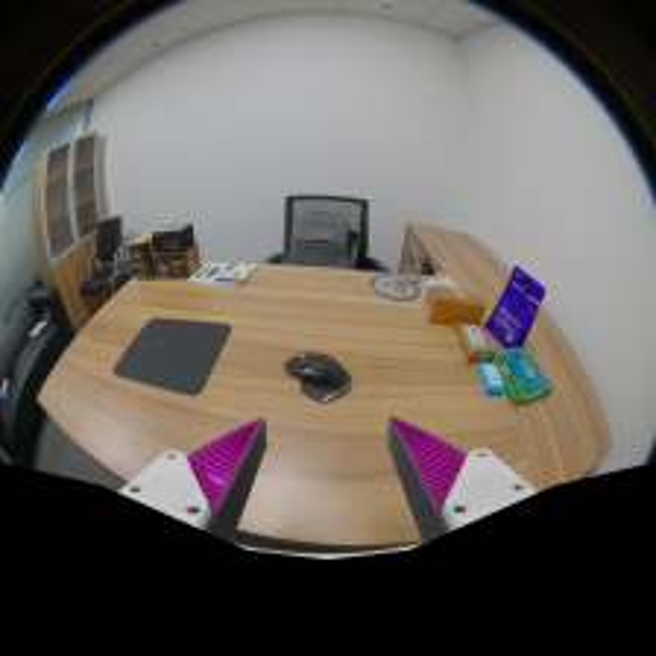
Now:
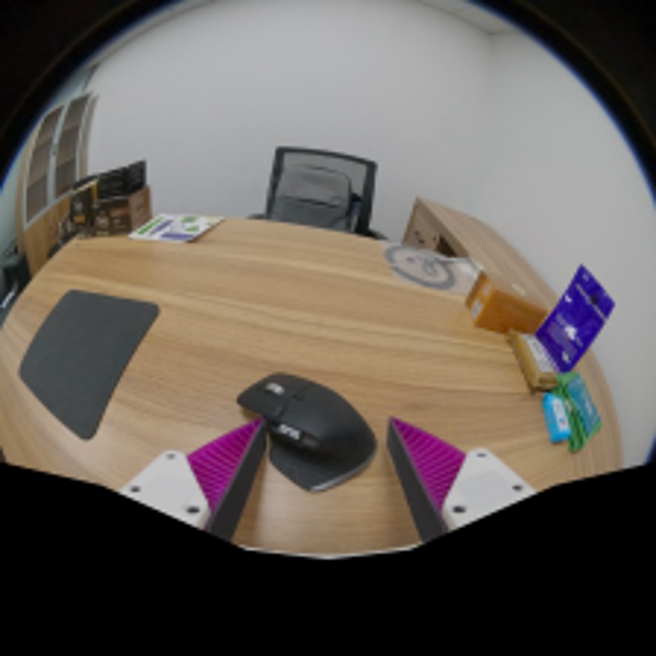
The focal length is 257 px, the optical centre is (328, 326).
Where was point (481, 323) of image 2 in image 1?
[431, 320]
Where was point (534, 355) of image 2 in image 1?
[469, 337]
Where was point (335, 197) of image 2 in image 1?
[337, 236]
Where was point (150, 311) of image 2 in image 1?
[225, 328]
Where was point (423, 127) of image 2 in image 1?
[408, 155]
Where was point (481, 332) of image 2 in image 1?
[432, 326]
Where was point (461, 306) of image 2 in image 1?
[419, 310]
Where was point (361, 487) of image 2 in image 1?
[345, 401]
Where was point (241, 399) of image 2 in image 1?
[285, 364]
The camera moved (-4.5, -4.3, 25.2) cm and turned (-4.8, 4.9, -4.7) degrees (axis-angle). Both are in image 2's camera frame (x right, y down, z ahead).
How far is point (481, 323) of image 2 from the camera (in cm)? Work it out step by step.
In image 1: (431, 320)
Lens distortion: too large to triangulate
Estimated depth ≈ 37.6 cm
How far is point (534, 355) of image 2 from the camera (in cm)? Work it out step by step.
In image 1: (469, 337)
Lens distortion: too large to triangulate
Estimated depth ≈ 30.1 cm
